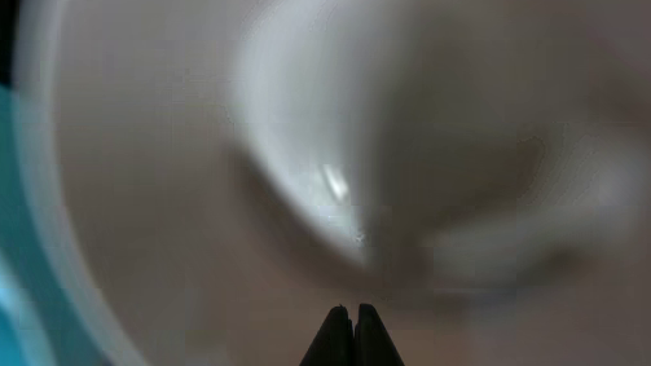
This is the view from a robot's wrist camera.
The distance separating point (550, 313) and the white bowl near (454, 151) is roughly 51 millimetres.
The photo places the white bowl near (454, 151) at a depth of 95 millimetres.
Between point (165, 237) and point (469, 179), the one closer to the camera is point (469, 179).
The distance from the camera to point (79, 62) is 114 millimetres.
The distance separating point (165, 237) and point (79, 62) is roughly 53 millimetres.
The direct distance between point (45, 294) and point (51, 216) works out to 29 millimetres.
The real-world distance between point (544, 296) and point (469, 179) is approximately 38 millimetres.
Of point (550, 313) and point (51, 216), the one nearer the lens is point (550, 313).
